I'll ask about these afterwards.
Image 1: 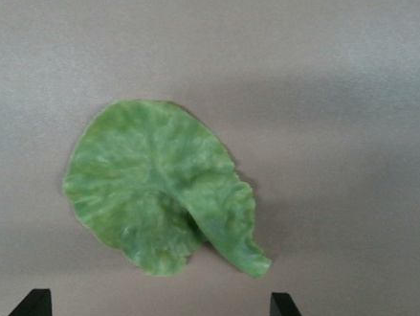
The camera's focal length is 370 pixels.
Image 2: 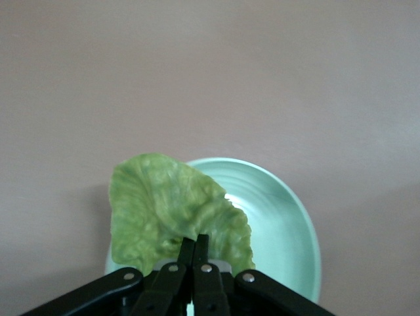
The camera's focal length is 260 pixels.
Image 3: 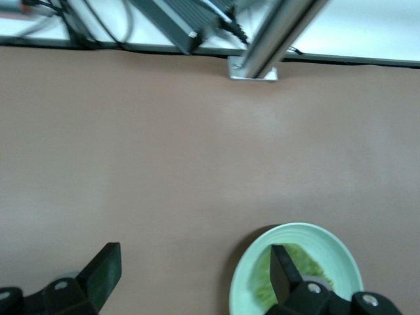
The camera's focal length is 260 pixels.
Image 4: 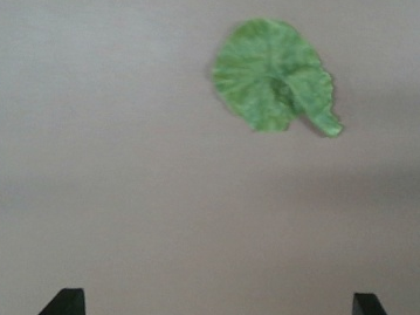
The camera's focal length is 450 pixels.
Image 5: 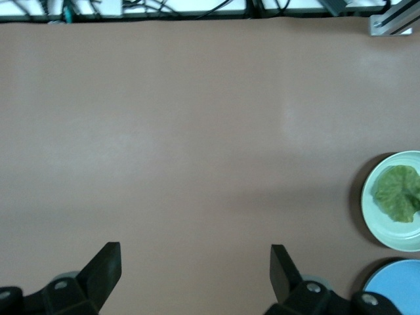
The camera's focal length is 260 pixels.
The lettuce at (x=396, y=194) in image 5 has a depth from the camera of 0.497 meters.
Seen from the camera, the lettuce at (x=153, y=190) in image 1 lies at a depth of 0.243 meters.
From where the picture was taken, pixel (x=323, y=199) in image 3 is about 0.402 meters away.
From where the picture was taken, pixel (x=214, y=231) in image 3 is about 0.349 meters away.
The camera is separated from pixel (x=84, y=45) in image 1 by 0.229 meters.
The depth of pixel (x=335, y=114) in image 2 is 0.328 meters.
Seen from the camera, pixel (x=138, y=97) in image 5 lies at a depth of 0.492 meters.
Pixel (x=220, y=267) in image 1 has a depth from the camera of 0.258 meters.
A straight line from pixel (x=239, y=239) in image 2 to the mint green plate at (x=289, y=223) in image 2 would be 0.122 meters long.
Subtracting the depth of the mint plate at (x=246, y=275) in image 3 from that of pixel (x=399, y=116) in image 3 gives 0.146 meters.
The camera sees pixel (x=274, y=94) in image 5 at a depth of 0.503 meters.
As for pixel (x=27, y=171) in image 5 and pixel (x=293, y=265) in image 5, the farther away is pixel (x=27, y=171) in image 5.
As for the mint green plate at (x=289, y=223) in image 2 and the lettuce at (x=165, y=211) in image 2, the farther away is the mint green plate.
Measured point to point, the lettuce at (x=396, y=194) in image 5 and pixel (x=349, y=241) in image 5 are 0.131 meters apart.
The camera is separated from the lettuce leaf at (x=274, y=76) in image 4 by 0.456 meters.
